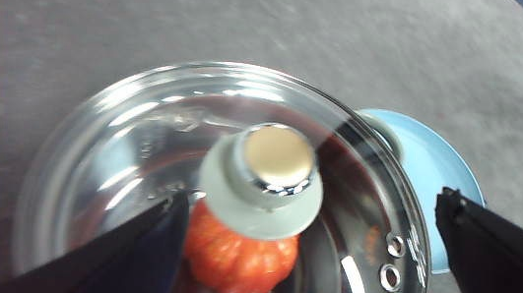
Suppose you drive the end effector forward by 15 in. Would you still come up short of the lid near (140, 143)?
no
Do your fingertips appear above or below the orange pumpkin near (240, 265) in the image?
above
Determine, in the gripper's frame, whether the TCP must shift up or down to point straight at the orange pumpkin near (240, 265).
down
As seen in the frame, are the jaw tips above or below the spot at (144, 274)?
above
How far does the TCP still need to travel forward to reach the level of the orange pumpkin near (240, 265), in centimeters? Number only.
11.0
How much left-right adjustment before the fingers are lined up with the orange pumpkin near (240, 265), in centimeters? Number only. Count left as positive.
4.5
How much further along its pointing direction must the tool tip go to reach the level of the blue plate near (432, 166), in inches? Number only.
14.9
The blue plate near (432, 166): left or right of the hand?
right
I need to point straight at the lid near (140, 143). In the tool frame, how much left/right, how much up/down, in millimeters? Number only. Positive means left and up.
(120, -56)
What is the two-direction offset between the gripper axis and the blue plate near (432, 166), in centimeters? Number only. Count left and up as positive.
(-14.6, -18.3)
